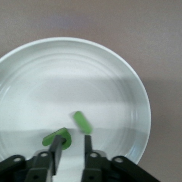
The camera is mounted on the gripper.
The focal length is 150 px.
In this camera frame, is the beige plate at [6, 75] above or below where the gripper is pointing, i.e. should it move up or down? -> up
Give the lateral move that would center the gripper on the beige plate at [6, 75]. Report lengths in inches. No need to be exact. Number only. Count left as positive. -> +3
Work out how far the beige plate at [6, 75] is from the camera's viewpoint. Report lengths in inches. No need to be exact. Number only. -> 6
